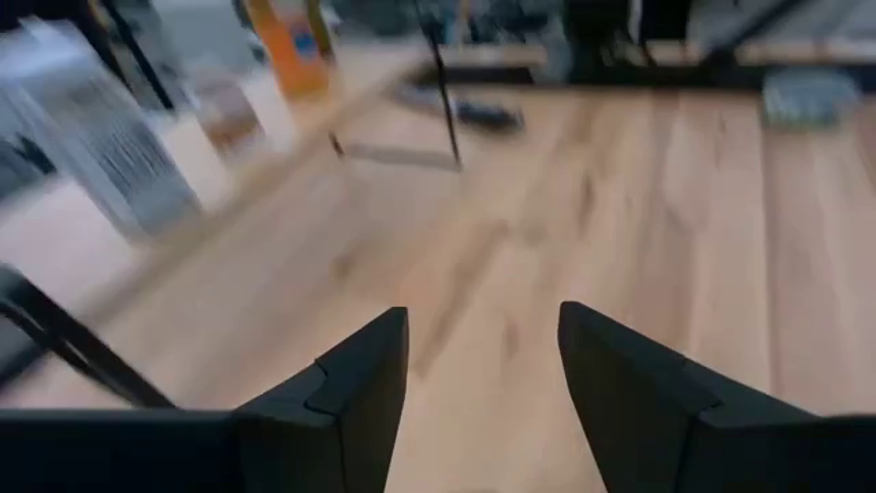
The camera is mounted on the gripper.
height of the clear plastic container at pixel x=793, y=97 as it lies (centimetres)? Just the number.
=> 2.9
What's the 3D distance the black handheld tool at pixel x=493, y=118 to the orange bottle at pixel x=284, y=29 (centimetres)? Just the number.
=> 31.5
